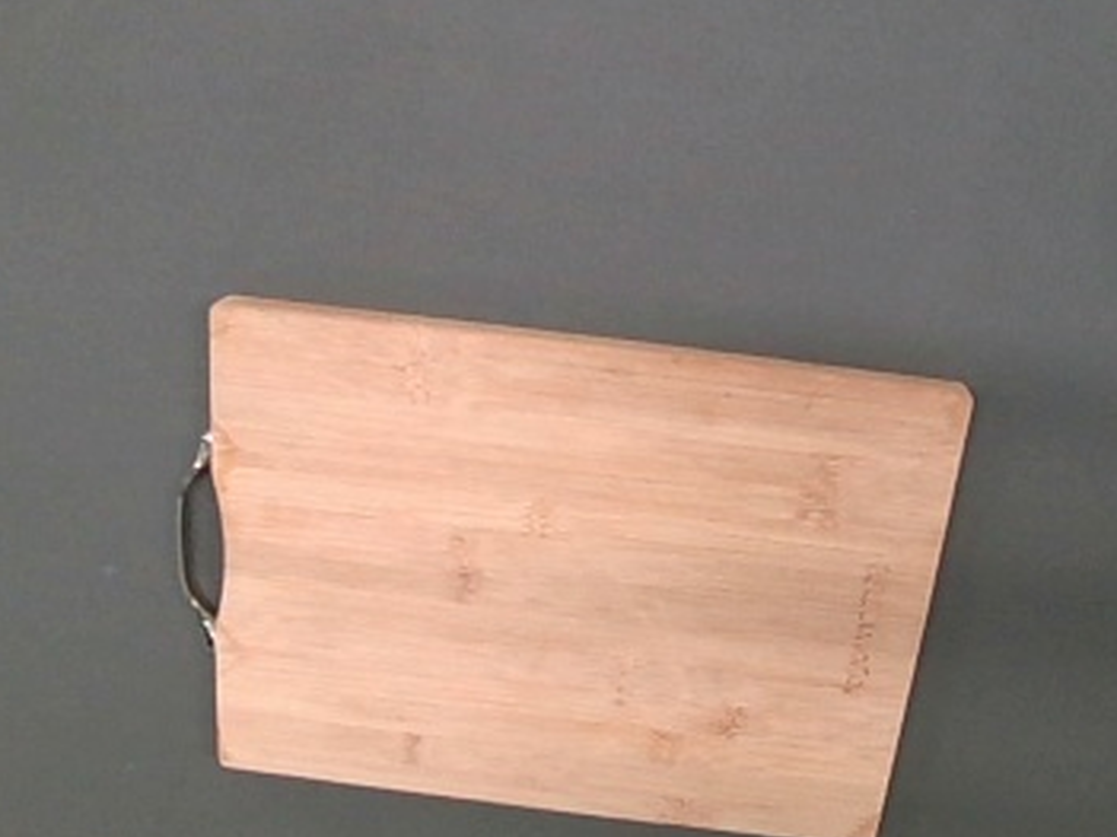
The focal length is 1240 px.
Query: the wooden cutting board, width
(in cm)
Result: around 32.5cm
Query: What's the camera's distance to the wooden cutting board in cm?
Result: around 56.5cm
